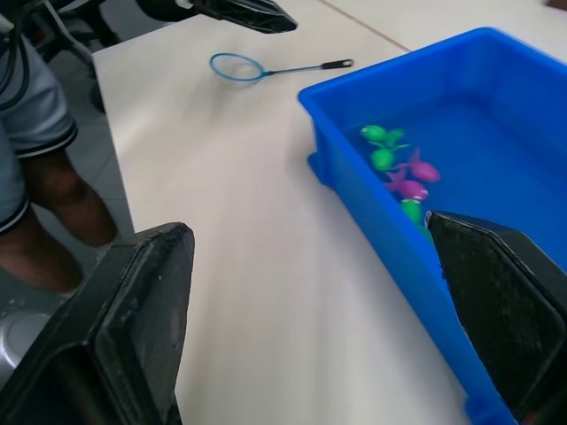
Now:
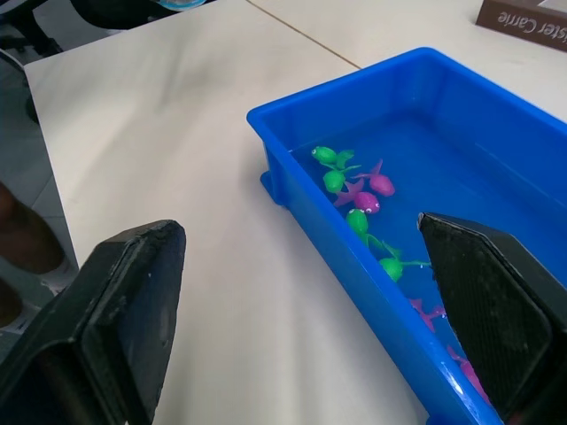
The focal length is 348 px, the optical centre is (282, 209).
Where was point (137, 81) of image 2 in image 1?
[193, 66]
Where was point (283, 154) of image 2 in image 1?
[333, 131]
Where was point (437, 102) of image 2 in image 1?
[495, 85]
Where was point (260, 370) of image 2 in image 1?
[299, 340]
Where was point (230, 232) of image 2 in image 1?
[276, 209]
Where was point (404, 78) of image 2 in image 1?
[461, 60]
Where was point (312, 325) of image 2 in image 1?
[352, 302]
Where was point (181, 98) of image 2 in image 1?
[233, 82]
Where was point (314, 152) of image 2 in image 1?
[363, 131]
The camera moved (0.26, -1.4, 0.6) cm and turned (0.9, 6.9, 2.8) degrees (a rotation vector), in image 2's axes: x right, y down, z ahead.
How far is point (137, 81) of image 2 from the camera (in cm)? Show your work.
In image 1: (193, 66)
Lens distortion: small
Corrected for the turn = (193, 66) rotated by (-0.9, -6.9, -2.8) degrees = (140, 72)
Parallax in y = 72 - 81 = -9 px, too small to triangulate
Estimated depth ~ 47.2 cm
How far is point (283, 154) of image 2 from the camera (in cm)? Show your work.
In image 1: (333, 131)
Lens distortion: small
Corrected for the turn = (333, 131) rotated by (-0.9, -6.9, -2.8) degrees = (287, 136)
Parallax in y = 136 - 154 = -18 px
Pixels from centre = 136 - 209 = -73 px
Depth = (focal length * move down - pixels from centre * move ahead) / parallax = (348 * (-1.4) - (-73) * 0.6) / (-18) = (-487.2 - (-43.8)) / (-18) = -443.4 / (-18) = 24.6 cm
